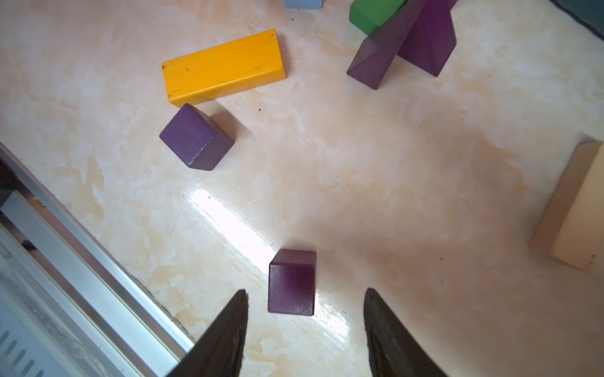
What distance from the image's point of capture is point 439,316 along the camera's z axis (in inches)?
5.96

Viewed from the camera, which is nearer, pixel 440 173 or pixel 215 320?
pixel 215 320

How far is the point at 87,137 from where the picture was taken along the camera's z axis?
17.9cm

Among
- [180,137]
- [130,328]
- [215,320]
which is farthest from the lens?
[130,328]

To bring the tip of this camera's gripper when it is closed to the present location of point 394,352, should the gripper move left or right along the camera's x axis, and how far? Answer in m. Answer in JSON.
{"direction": "right", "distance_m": 0.029}

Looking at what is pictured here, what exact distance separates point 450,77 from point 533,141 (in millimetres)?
72

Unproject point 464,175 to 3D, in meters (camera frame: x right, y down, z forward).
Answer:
(0.117, -0.004, 0.154)

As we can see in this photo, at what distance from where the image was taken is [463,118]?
0.510ft

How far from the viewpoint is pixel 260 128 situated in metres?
0.168

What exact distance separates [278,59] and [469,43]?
0.469 feet

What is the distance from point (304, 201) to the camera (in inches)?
6.40

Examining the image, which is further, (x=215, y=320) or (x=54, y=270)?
(x=54, y=270)

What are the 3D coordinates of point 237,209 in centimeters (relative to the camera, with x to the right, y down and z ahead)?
(-5.1, 2.1, 16.6)

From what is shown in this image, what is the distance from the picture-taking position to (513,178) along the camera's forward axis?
0.151 meters

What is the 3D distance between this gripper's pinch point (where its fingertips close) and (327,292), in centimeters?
7.1

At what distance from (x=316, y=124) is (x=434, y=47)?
9.1 centimetres

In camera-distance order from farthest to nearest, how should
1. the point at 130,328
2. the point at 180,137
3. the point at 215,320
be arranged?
the point at 130,328 > the point at 180,137 > the point at 215,320

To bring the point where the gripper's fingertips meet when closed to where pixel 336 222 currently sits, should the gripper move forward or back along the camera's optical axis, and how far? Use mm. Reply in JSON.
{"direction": "forward", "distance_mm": 65}

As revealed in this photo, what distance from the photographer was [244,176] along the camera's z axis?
16.7 cm

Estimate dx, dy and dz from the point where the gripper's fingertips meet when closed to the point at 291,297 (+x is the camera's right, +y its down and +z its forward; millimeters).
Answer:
(-8, 17, 36)

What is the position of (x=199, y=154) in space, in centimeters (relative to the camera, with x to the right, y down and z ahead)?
(-6.9, -1.7, 14.0)

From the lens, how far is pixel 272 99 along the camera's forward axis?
0.168 meters

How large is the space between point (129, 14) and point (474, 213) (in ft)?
1.031

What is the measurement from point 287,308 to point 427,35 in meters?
0.183

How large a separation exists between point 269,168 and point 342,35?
0.112 meters

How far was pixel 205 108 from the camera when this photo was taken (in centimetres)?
17.2

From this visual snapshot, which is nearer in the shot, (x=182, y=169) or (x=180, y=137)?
(x=180, y=137)
